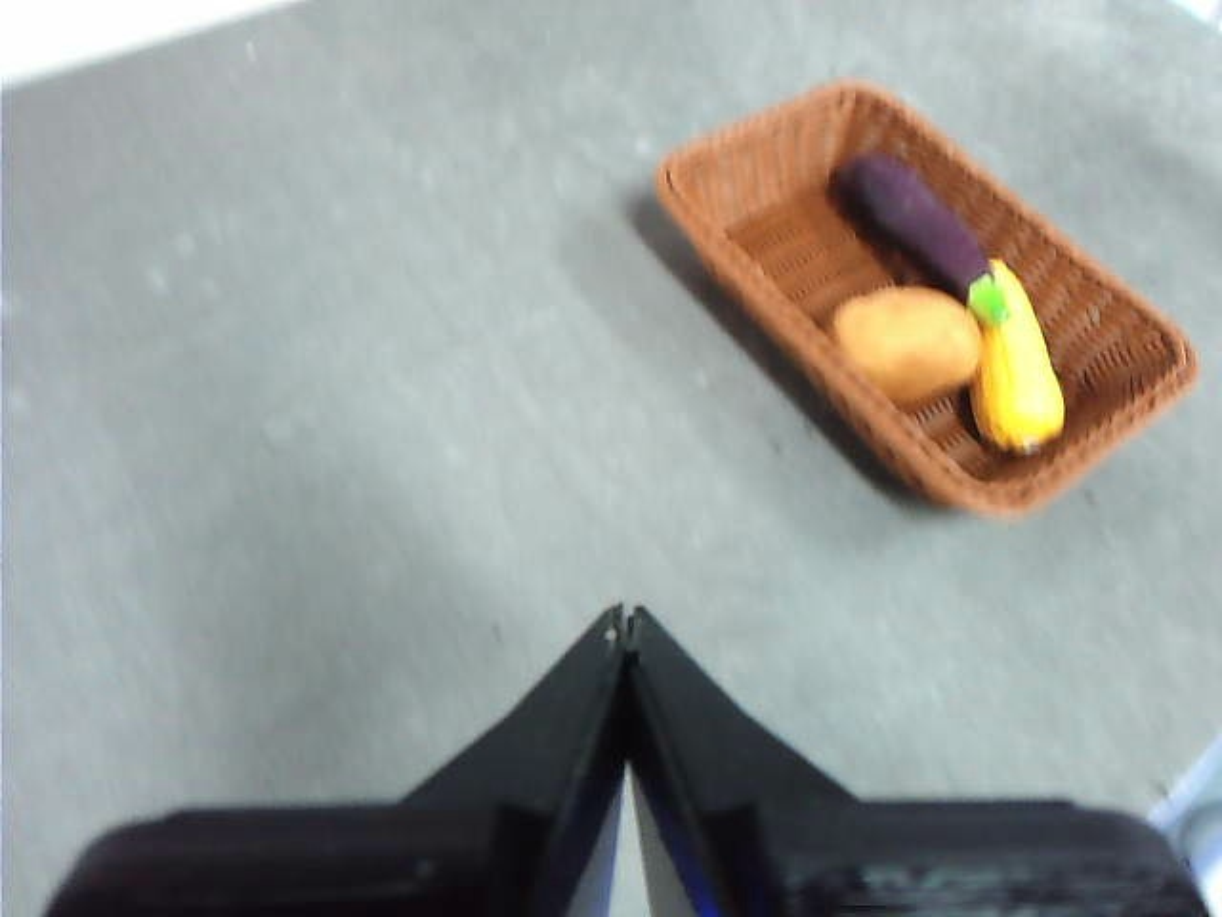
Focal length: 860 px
Width-wise, the yellow vegetable at (1016, 369) comes in at 4 centimetres.
Between the brown woven basket at (764, 218) and the brown potato at (907, 342), the more distant from the lens is the brown woven basket.
From one end to the other, the yellow vegetable at (1016, 369) is roughly 10 centimetres.
